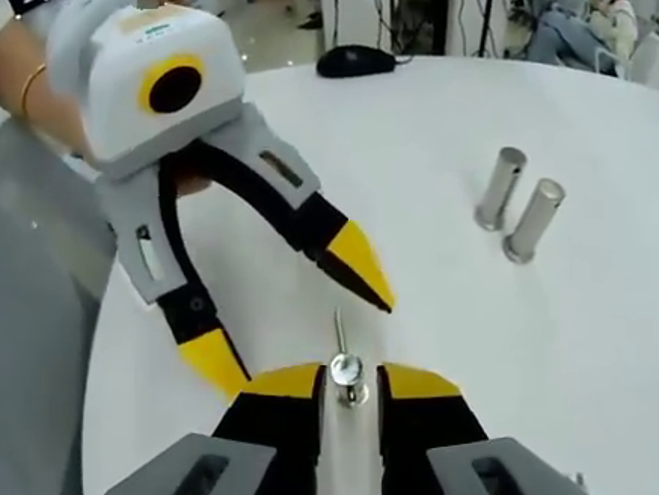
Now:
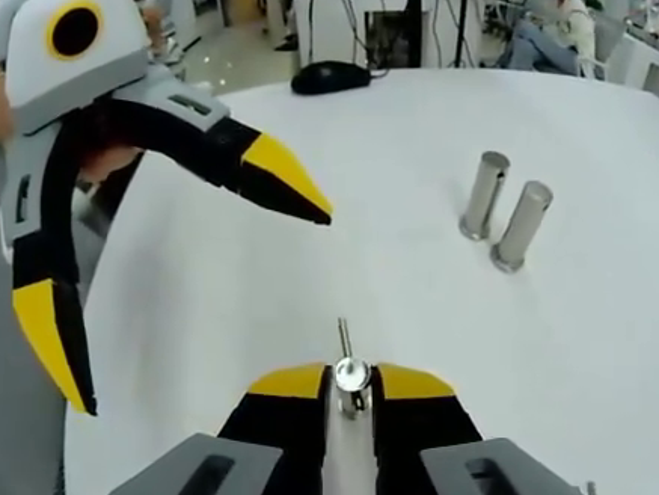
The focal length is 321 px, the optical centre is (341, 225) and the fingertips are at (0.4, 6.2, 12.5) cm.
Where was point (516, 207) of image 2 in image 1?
[529, 203]
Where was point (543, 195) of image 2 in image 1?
[556, 193]
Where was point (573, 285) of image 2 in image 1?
[579, 283]
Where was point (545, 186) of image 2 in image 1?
[558, 184]
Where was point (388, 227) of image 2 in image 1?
[405, 214]
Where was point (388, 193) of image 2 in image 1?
[407, 181]
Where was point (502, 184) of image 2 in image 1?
[518, 179]
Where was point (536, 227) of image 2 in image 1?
[547, 222]
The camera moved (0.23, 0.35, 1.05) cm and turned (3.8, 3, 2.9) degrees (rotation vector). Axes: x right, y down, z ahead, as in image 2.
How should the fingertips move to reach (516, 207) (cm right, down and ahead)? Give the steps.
Match in image 1: (529, 203)
Lens distortion: too large to triangulate
Estimated depth ~ 17.6 cm
Right of the camera ~ 10.7 cm
Down from the camera ~ -1.1 cm
From the fingertips = (right, down, depth) - fingertips = (10.7, -1.1, 17.6) - (0.4, 6.2, 12.5) = (10.3, -7.3, 5.1) cm
If I closed now, would that point be between the fingertips? no
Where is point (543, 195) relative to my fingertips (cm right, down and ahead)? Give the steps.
Match in image 1: (556, 193)
Lens distortion: too large to triangulate
Estimated depth ~ 15.7 cm
Right of the camera ~ 11.6 cm
Down from the camera ~ -1.7 cm
From the fingertips = (right, down, depth) - fingertips = (11.6, -1.7, 15.7) - (0.4, 6.2, 12.5) = (11.2, -7.9, 3.2) cm
If I closed now, would that point be between the fingertips? no
